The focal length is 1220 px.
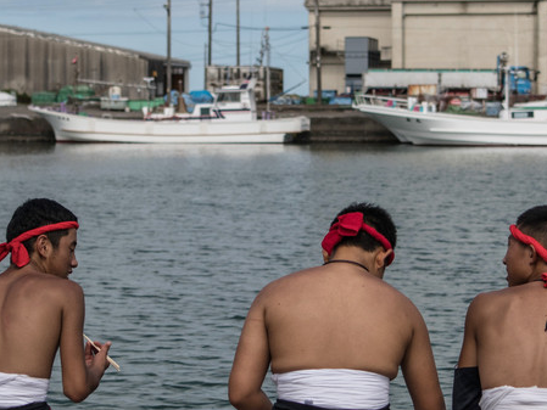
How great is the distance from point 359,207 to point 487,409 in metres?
0.91

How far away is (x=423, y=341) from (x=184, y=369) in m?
7.34

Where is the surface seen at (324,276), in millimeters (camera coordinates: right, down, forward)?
(190, 266, 4517)

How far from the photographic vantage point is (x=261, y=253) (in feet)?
70.9

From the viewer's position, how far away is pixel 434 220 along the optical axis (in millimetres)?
27185

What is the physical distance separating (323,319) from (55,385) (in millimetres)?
7182

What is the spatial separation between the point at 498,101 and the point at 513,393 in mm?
60079

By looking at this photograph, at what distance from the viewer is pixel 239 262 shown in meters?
20.3

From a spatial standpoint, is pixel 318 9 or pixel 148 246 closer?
pixel 148 246

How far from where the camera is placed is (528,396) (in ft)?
14.4

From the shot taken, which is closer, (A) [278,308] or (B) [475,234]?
(A) [278,308]

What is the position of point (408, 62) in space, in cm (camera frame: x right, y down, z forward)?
(748, -787, 6779)

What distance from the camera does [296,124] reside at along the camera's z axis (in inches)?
2445

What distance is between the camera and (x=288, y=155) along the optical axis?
183 feet

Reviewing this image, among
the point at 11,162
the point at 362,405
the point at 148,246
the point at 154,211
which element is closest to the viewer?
the point at 362,405

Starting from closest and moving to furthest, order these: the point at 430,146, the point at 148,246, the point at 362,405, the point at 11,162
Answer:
the point at 362,405
the point at 148,246
the point at 11,162
the point at 430,146

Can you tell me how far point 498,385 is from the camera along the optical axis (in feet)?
14.5

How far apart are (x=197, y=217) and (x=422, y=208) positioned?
18.6 ft

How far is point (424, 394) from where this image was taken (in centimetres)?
461

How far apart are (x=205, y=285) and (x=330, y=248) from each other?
42.3ft

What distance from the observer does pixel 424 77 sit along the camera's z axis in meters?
64.6

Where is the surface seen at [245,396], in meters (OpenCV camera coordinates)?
(-0.11, 0.72, 4.58)

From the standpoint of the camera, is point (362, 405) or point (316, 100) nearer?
point (362, 405)
